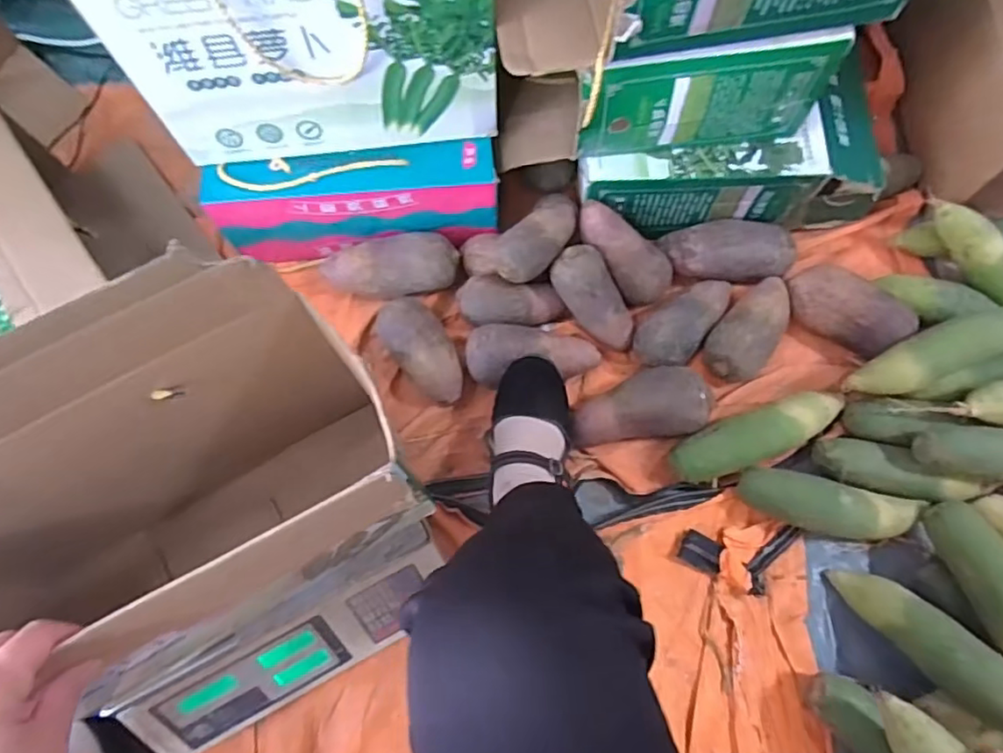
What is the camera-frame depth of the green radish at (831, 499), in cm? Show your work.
Edges: (737, 484), (911, 527)
Real size parallel to the image plane ≈ 19.9 cm
Size in the image = sqrt((911 - 737)^2 + (527 - 484)^2) = 179 px
Focal length ≈ 600 px
Depth = focal length * real size / size in the image = 600 * 19.9 / 179 = 66.7 cm
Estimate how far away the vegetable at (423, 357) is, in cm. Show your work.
Edges: (386, 302), (461, 395)
Real size parallel to the image plane ≈ 14.4 cm
Size in the image = sqrt((461 - 386)^2 + (395 - 302)^2) = 119 px
Depth = focal length * real size / size in the image = 600 * 14.4 / 119 = 72.6 cm
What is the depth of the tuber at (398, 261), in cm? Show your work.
Edges: (325, 278), (458, 254)
Real size parallel to the image plane ≈ 16.8 cm
Size in the image = sqrt((458 - 325)^2 + (278 - 254)^2) = 135 px
Depth = focal length * real size / size in the image = 600 * 16.8 / 135 = 74.7 cm
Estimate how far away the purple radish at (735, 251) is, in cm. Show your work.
Edges: (658, 246), (796, 254)
Real size parallel to the image plane ≈ 17.2 cm
Size in the image = sqrt((796 - 658)^2 + (254 - 246)^2) = 138 px
Depth = focal length * real size / size in the image = 600 * 17.2 / 138 = 74.8 cm
